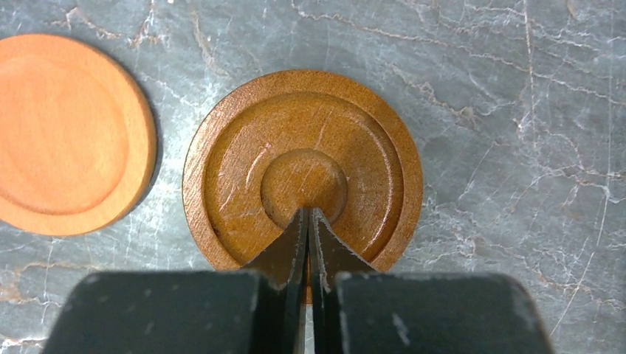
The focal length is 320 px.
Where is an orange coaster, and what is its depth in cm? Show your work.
Position in the image: (79, 138)
Opposite edges: (77, 42), (77, 233)
Span in the image = 233 - 42 = 191 px
Real span ≈ 8.5 cm
Distance = focal length · real span / span in the image = 320 · 8.5 / 191 = 14.2 cm
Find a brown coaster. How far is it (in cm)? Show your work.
Position in the image: (303, 141)
Opposite edges: (184, 169), (421, 170)
Span in the image = √((421 - 184)² + (170 - 169)²) = 237 px
Real span ≈ 10.6 cm
Distance = focal length · real span / span in the image = 320 · 10.6 / 237 = 14.3 cm
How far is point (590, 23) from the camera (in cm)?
14.9
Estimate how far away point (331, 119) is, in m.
0.144
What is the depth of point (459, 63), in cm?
14.9
